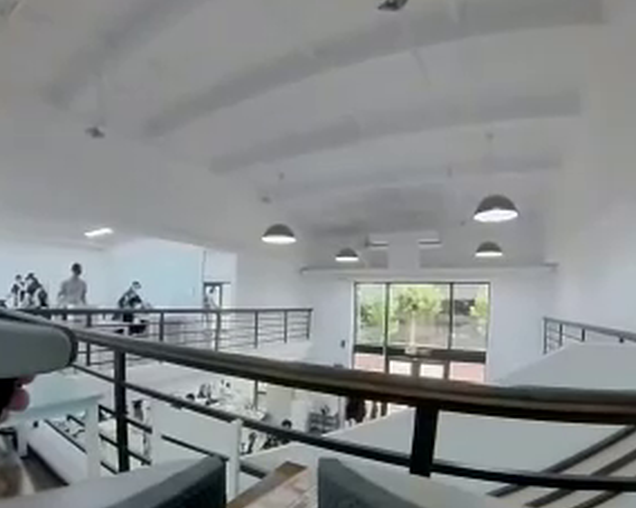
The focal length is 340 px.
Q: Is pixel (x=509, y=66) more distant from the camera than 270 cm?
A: yes
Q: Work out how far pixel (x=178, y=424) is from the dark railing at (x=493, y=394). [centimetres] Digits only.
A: 97.0
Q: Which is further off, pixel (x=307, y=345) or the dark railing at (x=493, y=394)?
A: pixel (x=307, y=345)
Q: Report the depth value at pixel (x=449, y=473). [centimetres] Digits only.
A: 78.2
